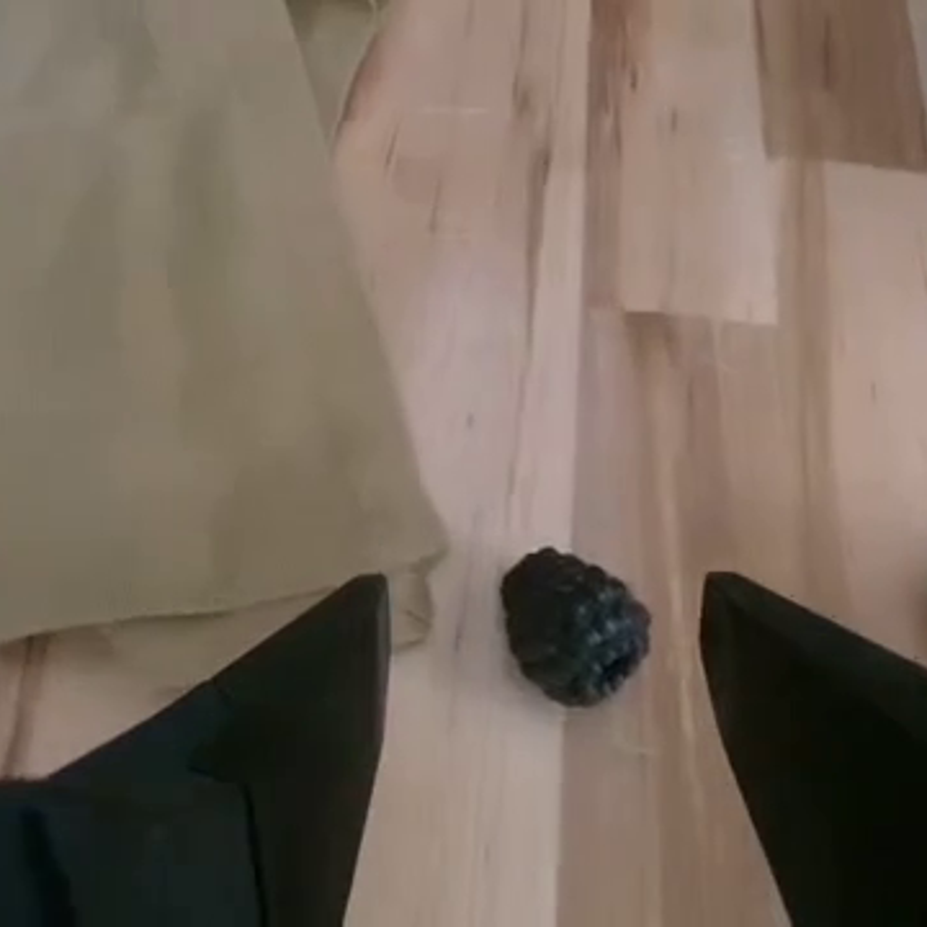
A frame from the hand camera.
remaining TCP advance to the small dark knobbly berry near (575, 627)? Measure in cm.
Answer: 2.1
